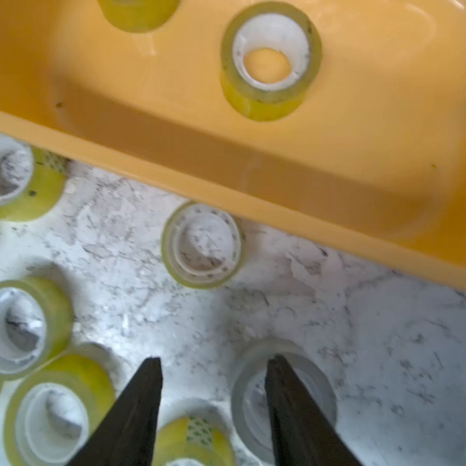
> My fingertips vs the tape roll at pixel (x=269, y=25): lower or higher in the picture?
lower
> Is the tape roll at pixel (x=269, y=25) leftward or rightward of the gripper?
right
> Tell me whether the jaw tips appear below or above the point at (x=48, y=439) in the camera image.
above
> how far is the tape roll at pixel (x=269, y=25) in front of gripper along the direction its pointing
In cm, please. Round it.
9
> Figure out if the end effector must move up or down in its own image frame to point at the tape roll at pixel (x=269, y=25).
up
